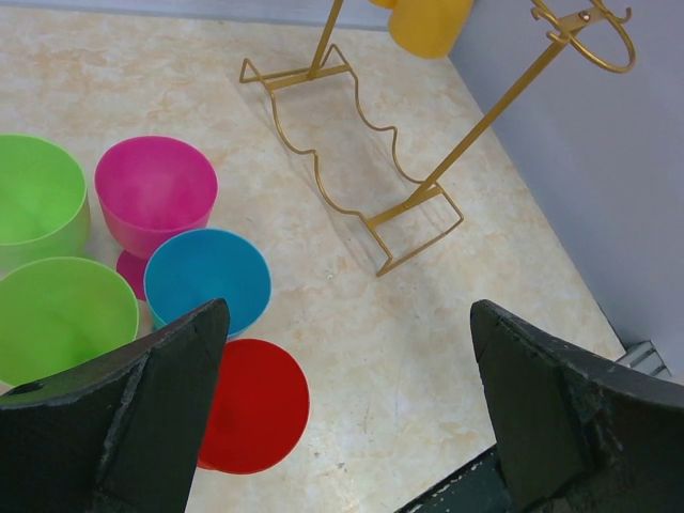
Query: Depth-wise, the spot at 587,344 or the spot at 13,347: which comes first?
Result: the spot at 13,347
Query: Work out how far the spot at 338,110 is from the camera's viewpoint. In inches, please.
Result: 25.6 inches
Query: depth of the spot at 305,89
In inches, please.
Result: 25.4 inches
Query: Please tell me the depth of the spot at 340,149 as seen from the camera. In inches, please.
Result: 24.4 inches
